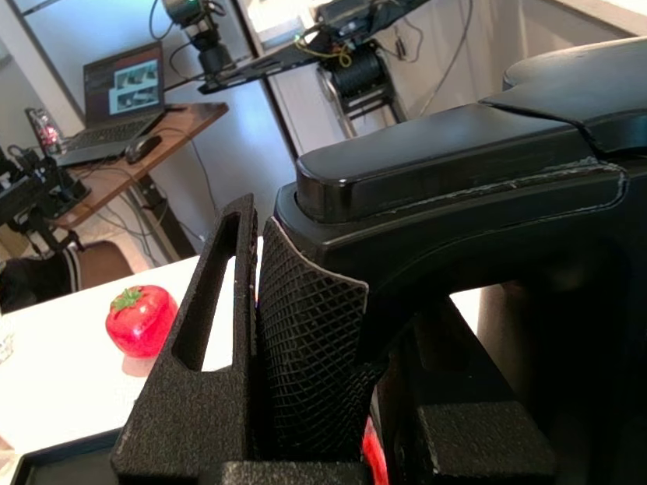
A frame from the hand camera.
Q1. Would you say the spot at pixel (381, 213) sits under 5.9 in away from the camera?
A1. yes

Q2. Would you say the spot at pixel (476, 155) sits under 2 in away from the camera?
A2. no

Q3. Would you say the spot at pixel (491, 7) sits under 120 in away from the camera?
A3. yes

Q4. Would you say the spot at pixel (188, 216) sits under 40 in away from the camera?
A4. no

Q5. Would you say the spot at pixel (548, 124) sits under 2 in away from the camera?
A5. no

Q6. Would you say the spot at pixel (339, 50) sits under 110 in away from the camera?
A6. yes

